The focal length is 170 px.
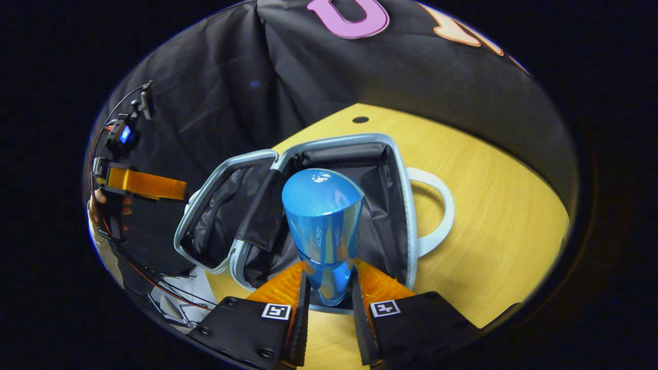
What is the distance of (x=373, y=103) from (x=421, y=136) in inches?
11.58

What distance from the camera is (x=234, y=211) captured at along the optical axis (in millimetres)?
288

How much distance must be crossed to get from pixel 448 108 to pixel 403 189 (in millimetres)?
392

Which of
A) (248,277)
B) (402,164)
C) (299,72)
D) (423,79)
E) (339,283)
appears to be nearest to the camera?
(339,283)

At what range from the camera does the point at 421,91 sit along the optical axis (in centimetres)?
35.5

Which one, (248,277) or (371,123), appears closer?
(248,277)

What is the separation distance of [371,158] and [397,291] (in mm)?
283

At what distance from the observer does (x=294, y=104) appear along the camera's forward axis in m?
0.848

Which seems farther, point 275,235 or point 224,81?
point 224,81

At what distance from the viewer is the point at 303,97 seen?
2.551 ft

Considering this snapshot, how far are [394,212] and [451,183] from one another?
0.550 ft

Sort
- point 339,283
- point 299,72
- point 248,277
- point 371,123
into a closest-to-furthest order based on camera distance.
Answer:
1. point 339,283
2. point 248,277
3. point 371,123
4. point 299,72

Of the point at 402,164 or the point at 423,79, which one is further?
the point at 423,79

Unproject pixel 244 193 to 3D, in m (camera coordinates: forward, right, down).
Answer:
(0.317, -0.177, 0.009)

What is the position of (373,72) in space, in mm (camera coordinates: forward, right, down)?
(401, 148, -438)

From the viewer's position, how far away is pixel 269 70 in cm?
60.0

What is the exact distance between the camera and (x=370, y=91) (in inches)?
19.79

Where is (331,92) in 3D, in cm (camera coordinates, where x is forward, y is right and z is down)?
(64.1, 1.1, -50.9)

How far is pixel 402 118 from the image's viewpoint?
45.9cm

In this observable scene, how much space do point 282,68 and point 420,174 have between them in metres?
0.865

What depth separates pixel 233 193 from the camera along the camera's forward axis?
1.055 ft

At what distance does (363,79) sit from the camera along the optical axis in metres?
0.461

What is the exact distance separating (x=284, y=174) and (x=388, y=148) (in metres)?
0.207
